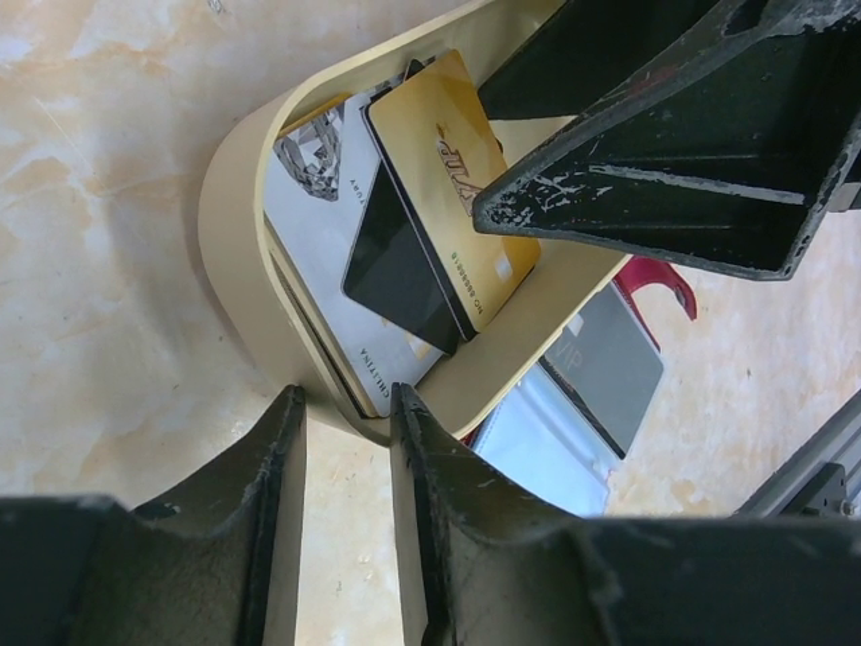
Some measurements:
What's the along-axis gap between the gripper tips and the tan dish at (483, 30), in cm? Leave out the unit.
12.7
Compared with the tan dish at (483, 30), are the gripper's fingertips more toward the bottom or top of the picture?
bottom
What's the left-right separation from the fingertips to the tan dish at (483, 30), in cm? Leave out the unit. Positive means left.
-4.7
